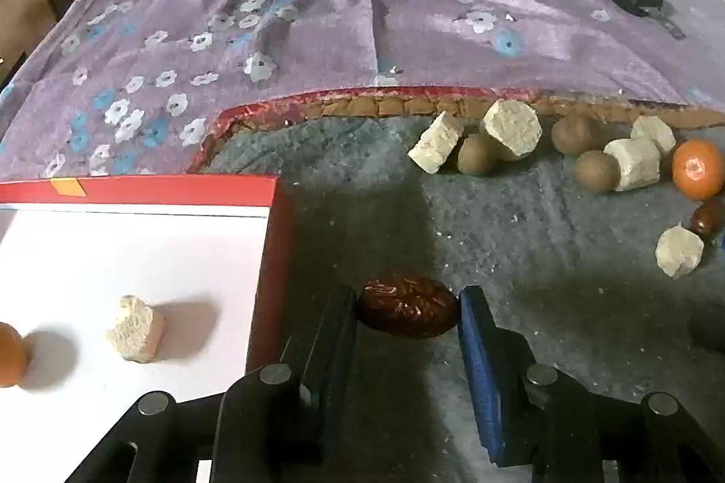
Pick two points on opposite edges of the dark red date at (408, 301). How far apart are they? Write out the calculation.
Physical size ≈ 1.8 cm
Edge pixels: (407, 337), (409, 278)
Apparent size = sqrt((409 - 407)^2 + (337 - 278)^2) = 59 px
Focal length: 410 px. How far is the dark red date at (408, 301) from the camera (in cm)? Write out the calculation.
Depth = focal length * physical size / apparent size = 410 * 1.8 / 59 = 12.5 cm
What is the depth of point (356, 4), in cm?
29.6
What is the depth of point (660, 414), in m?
0.062
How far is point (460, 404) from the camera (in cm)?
14.2
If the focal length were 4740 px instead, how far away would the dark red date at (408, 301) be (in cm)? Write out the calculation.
Depth = focal length * physical size / apparent size = 4740 * 1.8 / 59 = 144.6 cm
